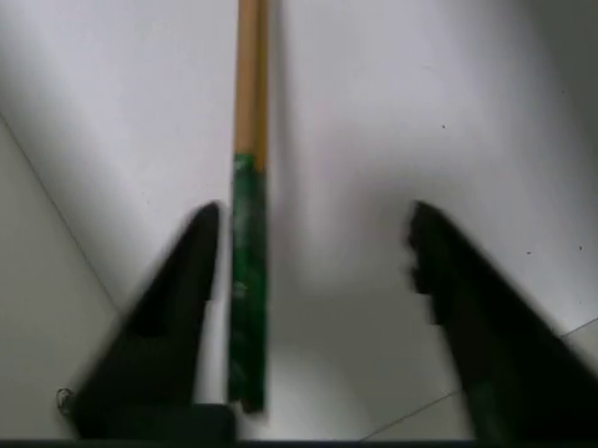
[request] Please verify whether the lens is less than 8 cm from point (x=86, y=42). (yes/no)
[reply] No
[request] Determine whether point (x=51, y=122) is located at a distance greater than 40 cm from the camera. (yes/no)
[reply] No
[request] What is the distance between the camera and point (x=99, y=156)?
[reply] 17.9 cm.
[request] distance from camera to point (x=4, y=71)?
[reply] 17.4 cm from the camera.
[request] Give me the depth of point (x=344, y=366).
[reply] About 17.8 cm.
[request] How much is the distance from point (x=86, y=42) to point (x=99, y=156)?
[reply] Just about 4.8 cm.
